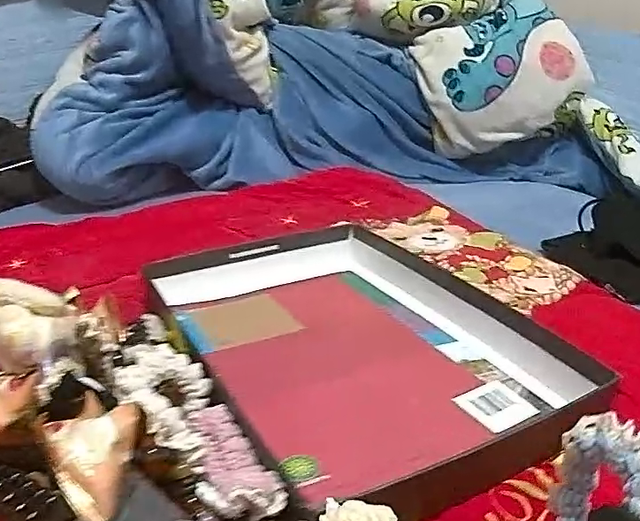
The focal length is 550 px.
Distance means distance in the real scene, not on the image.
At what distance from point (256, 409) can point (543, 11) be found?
1011mm

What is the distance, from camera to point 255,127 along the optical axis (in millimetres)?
915

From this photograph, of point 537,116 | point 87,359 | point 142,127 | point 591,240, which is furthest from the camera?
point 537,116

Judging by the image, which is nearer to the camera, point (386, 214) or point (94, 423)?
point (94, 423)

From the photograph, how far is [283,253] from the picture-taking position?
0.51 meters

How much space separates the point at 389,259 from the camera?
1.627 ft

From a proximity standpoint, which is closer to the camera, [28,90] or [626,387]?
[626,387]

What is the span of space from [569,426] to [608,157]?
2.945 feet

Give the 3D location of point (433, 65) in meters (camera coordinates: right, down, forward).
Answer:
(0.210, -0.386, 0.990)

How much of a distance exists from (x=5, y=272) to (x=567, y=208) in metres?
0.84

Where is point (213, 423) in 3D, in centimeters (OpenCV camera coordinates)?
(-5.3, 7.9, 25.5)

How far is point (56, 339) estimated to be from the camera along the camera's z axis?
0.31 metres

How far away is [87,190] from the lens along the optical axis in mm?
768

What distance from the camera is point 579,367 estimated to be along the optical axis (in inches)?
12.36

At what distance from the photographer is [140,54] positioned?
80.3 centimetres

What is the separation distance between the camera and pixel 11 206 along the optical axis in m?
0.86

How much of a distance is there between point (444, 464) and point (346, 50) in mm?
924

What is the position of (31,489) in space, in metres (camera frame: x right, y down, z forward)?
(-0.133, 0.095, 0.203)

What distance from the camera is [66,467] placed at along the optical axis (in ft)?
0.68

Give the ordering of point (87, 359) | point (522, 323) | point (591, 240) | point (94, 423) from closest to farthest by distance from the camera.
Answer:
point (94, 423), point (87, 359), point (522, 323), point (591, 240)

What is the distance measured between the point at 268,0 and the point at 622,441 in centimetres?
99.7

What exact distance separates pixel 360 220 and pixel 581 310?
0.30 m

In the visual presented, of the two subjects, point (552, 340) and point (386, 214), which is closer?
point (552, 340)
